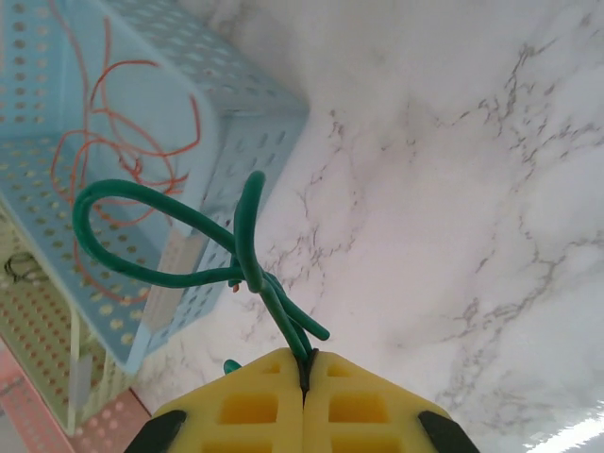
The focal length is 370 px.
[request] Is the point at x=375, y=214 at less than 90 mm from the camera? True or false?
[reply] false
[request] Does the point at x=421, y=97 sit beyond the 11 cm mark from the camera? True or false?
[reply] true
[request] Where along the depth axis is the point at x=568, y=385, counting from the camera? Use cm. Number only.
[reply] 16.8
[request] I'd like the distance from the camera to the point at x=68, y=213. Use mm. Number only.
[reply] 325
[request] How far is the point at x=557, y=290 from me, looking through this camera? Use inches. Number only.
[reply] 6.4
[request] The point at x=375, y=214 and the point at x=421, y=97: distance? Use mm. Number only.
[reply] 64
